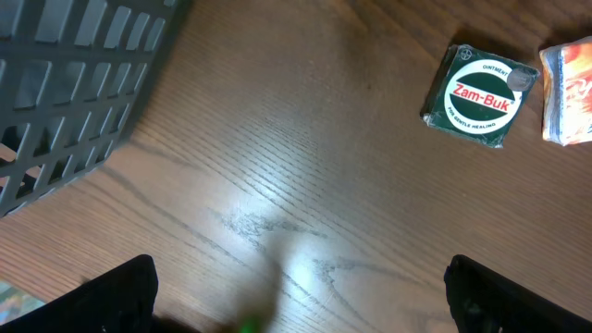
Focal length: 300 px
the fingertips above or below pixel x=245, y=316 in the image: above
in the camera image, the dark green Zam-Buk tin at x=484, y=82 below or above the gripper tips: above
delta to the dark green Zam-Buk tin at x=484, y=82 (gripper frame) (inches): right: 6; up: 1; forward: 6
